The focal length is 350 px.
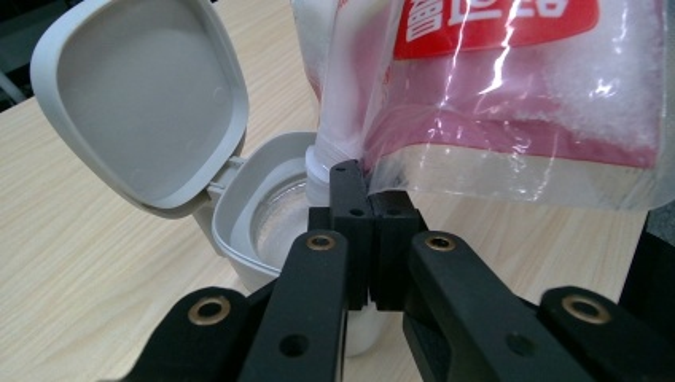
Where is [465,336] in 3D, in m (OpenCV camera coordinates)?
(0.020, 0.022, 0.053)

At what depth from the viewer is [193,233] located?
26.6 cm

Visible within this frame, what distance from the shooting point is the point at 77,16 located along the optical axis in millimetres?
97

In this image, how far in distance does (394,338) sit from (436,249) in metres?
0.150

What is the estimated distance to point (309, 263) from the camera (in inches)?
2.74

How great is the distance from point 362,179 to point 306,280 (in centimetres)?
5.4

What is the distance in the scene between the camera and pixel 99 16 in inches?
3.96

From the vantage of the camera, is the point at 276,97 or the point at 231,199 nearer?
the point at 231,199

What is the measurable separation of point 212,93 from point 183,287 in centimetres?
14.7

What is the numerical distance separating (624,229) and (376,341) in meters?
0.186

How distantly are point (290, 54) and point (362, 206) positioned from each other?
0.375 metres

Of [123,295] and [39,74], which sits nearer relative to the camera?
[39,74]

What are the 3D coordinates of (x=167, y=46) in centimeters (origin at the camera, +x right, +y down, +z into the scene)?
(-6.4, -5.5, 13.0)

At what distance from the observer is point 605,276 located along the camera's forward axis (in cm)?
21.5

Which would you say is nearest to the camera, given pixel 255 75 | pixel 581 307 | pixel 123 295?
pixel 581 307

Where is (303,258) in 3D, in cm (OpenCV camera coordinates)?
(-0.7, 1.4, 7.1)

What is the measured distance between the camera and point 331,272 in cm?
6.7

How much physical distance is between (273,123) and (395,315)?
216mm

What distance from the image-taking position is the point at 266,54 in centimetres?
42.3

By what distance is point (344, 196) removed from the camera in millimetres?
95

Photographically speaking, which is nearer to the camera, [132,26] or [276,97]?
[132,26]

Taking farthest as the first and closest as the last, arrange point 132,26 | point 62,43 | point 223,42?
point 223,42 > point 132,26 > point 62,43

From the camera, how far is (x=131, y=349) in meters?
0.215
